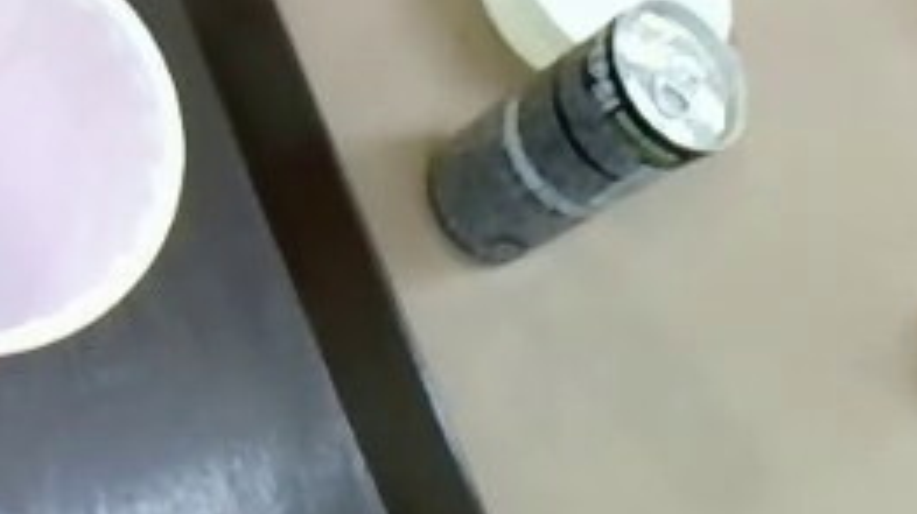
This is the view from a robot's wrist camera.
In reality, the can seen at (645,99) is 1.8 inches wide.
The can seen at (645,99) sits 14.3 inches from the camera.
